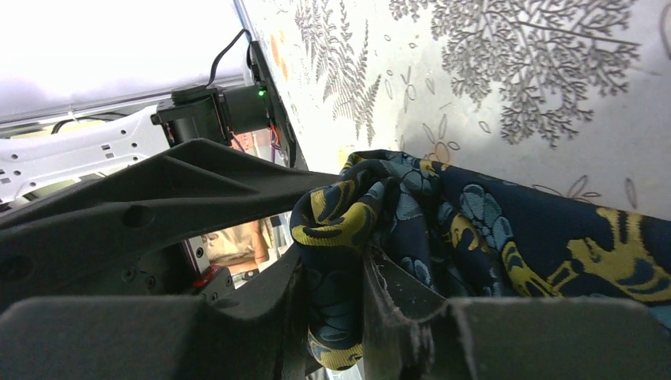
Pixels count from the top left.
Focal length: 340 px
How far from the camera would you say the surface at 651,118 is?
69mm
Find the depth of the surface at 429,176.
137mm
Say which is nearer to the lens: the surface at 8,127 or the surface at 593,303.
the surface at 593,303
Quick one: the surface at 81,283 nearer the lens than the surface at 138,92?
yes
Please report the distance between the lens and the surface at 142,176.
138mm
